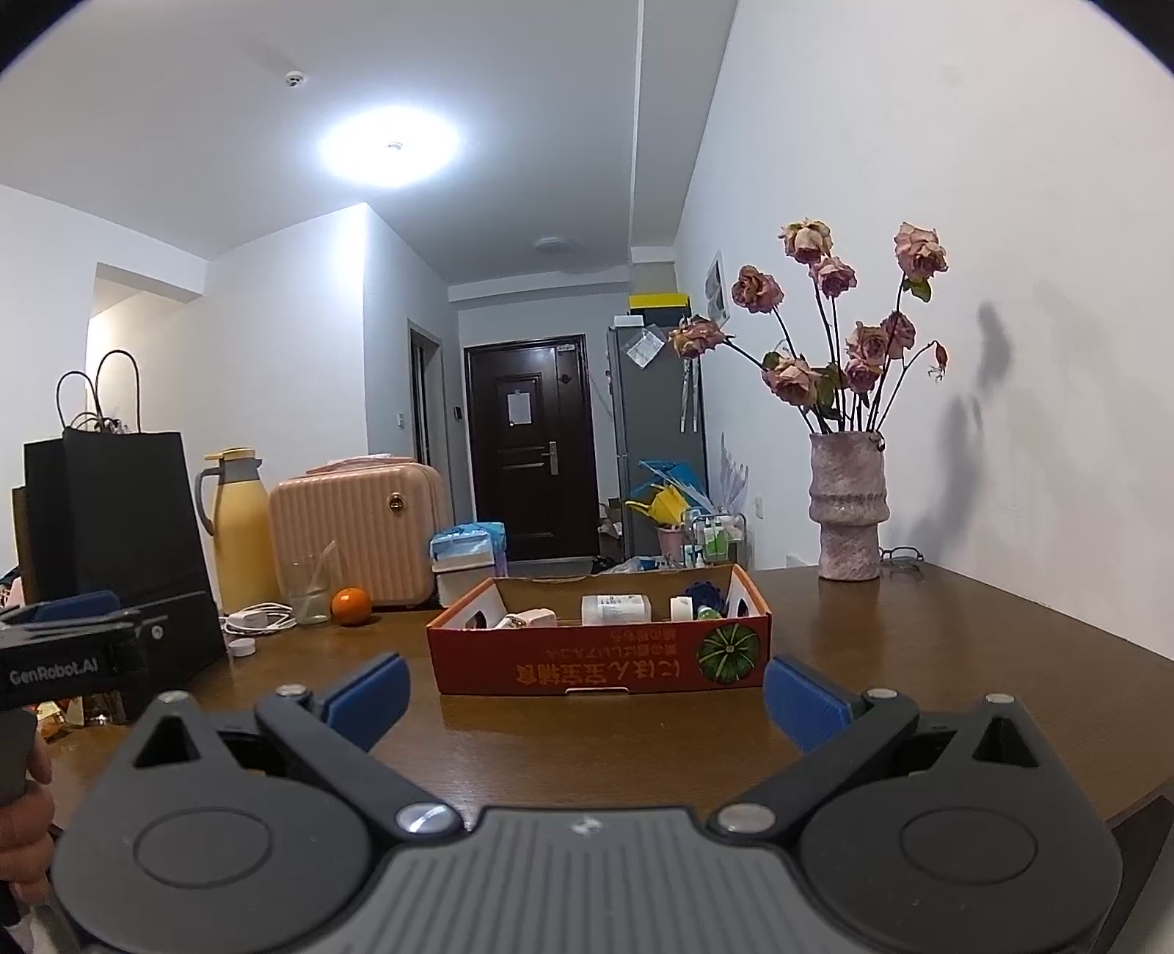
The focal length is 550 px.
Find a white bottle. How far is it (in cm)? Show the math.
Location: (615, 607)
Endpoints: (580, 611), (650, 609)
Size in pixels = √((650 - 580)² + (611 - 609)²) = 70 px
Real size ≈ 8.2 cm
Distance from the camera = focal length × real size / size in pixels = 550 × 8.2 / 70 = 64.4 cm
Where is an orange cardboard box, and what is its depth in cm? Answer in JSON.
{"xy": [588, 665], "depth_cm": 48.9}
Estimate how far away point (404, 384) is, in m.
3.61
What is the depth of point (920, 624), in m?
0.57
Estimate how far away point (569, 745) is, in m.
0.41
